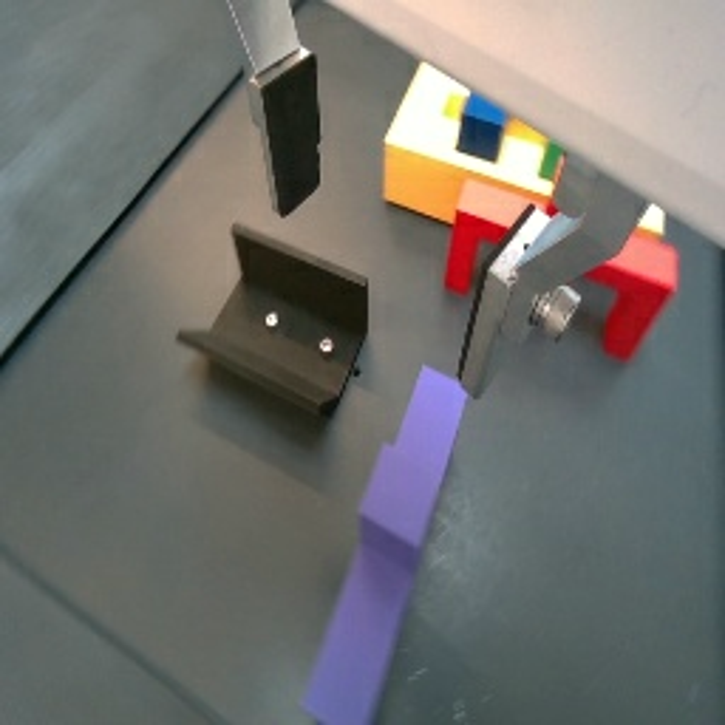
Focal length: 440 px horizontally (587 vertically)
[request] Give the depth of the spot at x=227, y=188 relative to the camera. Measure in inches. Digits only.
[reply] 18.0
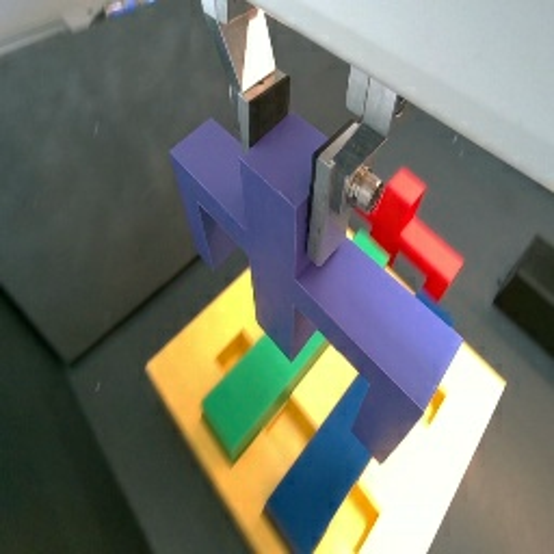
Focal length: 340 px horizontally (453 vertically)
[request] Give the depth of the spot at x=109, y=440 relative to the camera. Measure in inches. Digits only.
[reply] 12.3
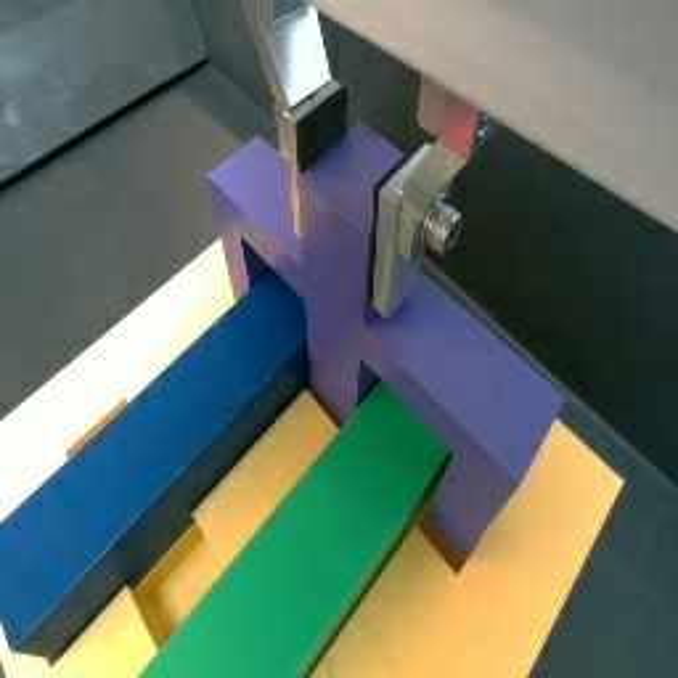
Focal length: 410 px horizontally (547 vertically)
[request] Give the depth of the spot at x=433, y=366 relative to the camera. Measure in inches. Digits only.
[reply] 5.6
